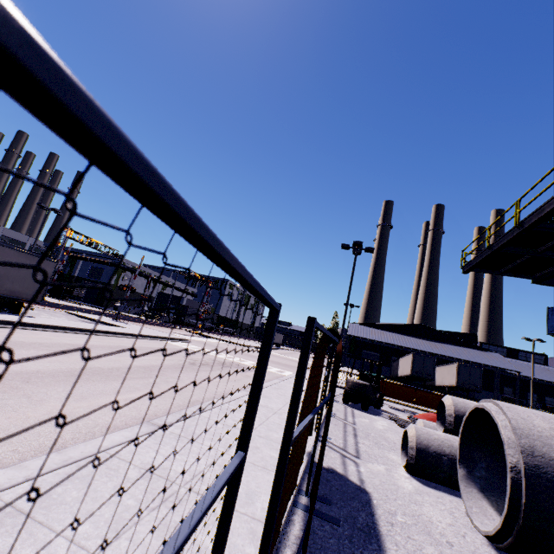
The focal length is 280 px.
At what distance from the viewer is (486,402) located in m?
4.88

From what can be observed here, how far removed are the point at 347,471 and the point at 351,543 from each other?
217 cm

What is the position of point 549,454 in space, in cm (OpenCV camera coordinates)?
(368, 239, 374)

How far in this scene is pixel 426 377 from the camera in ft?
109

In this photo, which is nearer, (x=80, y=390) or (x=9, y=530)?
(x=9, y=530)

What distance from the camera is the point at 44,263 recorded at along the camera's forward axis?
16.9 m

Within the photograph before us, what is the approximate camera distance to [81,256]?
58188 mm

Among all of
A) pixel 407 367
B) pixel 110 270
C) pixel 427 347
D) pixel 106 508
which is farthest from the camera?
pixel 110 270

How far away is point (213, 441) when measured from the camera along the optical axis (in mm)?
4898

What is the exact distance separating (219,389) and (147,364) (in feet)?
11.7

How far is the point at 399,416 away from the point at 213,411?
1007 cm

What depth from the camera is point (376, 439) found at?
809 cm

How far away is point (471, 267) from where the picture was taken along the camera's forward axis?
13.4 meters

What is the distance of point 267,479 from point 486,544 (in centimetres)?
329

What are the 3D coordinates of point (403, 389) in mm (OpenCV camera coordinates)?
(8241, 7284, 18000)

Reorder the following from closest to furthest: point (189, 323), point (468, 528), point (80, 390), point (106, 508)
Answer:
point (106, 508), point (468, 528), point (80, 390), point (189, 323)

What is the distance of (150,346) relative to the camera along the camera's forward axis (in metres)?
17.1

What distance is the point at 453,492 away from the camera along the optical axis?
18.3ft

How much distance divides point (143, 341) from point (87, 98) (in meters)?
21.1

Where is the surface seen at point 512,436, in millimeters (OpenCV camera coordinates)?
(3396, 2299, 3988)

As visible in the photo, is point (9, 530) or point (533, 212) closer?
point (9, 530)

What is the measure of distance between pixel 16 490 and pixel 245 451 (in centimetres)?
309

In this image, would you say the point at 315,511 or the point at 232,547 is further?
the point at 315,511
